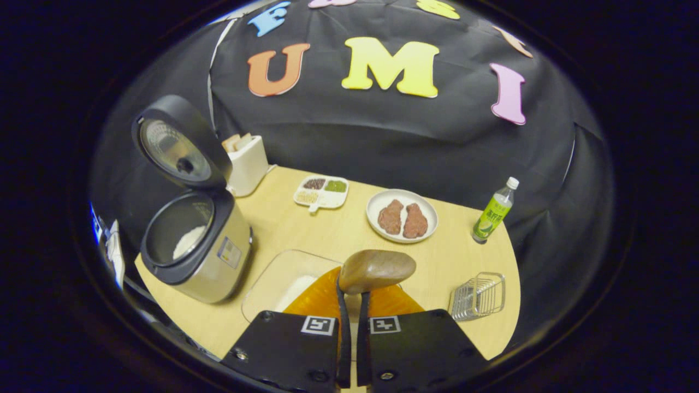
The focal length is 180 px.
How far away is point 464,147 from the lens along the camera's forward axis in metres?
0.54

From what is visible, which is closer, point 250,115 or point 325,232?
point 325,232

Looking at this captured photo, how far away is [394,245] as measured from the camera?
16.25 inches

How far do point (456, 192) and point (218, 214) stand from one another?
82.4 centimetres

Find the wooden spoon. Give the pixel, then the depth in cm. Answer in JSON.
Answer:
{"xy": [375, 271], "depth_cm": 8.0}

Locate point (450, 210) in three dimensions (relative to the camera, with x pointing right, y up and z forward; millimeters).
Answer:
(335, -39, 519)

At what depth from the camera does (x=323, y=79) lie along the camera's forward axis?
0.52 m

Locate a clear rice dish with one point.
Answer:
(278,283)

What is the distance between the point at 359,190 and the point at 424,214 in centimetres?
23.5

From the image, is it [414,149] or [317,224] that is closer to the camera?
[317,224]

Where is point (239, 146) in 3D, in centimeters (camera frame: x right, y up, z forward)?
(-35.8, 19.7, 46.3)

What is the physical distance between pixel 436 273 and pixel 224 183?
0.49 m

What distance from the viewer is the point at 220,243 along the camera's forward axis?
216mm

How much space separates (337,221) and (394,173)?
14.73 inches

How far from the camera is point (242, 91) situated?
545mm

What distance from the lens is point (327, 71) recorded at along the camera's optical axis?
0.49 metres

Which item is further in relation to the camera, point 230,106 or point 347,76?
point 230,106

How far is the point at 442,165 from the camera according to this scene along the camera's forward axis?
62.6 centimetres

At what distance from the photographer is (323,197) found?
539 mm

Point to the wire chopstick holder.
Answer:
[479,295]
